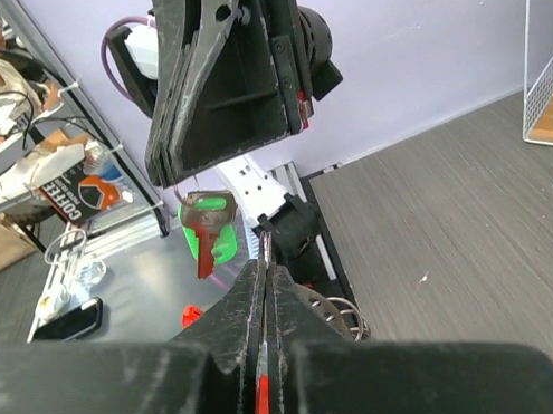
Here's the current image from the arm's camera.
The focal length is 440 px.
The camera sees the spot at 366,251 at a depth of 67.3 cm.
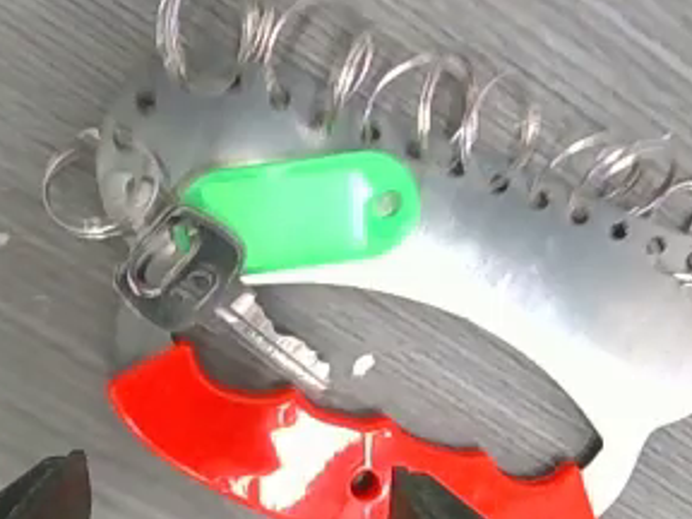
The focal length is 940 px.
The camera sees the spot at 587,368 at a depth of 21.8 cm.
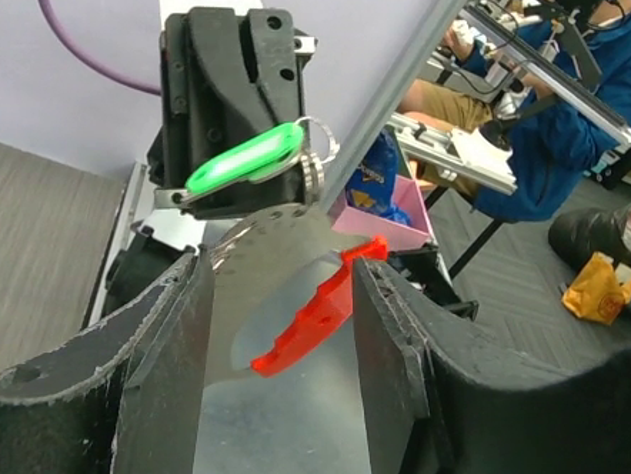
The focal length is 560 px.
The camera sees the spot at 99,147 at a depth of 82.1 cm.
